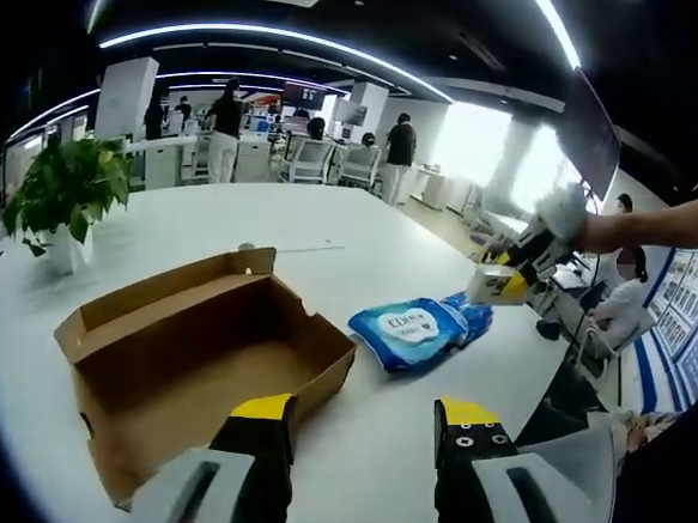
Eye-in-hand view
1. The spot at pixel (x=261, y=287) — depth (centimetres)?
Depth: 32.0cm.
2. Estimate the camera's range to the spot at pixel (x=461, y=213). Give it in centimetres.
It's about 428.7cm away.
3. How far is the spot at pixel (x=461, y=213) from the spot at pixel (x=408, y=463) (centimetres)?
The distance is about 467.8cm.
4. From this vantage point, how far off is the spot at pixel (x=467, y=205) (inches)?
Its depth is about 165.3in.
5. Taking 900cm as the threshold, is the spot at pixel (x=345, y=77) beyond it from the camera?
No
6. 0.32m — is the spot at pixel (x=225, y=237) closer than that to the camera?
No
